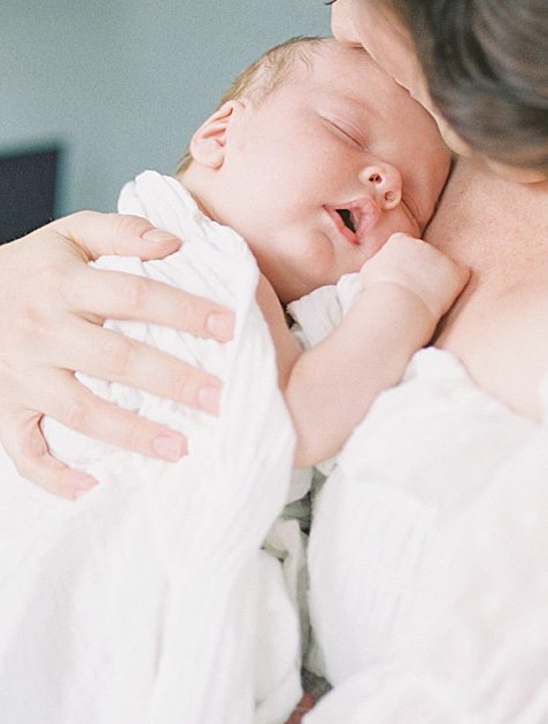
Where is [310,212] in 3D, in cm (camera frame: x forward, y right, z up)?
(97, 2, 9)

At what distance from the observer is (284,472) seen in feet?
2.63

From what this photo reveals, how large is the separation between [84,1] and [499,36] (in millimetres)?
1507

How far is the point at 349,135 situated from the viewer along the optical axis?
3.25ft

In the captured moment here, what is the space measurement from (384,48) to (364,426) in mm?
216

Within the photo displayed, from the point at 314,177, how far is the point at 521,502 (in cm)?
34

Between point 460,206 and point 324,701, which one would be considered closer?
point 324,701

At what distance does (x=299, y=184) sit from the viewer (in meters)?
0.96

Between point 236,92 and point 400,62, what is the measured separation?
0.24m

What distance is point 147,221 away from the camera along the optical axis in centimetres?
97

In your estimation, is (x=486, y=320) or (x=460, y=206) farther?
(x=460, y=206)

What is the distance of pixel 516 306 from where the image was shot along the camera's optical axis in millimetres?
821

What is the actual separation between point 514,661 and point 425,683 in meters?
0.05

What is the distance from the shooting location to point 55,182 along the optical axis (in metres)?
2.16

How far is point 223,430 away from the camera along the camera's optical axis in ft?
2.68

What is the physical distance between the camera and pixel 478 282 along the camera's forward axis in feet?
2.98

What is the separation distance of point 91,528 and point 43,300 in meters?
0.17

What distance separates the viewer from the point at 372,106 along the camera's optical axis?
99 cm

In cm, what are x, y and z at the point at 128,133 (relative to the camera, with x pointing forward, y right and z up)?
(222, -21, 33)

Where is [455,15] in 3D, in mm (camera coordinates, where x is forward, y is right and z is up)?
(764, 90, 173)

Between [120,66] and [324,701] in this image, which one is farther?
[120,66]

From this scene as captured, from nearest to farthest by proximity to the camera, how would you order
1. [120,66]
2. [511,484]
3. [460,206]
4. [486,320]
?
[511,484] → [486,320] → [460,206] → [120,66]

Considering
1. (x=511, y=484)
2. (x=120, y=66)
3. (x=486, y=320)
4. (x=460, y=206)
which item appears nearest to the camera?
(x=511, y=484)
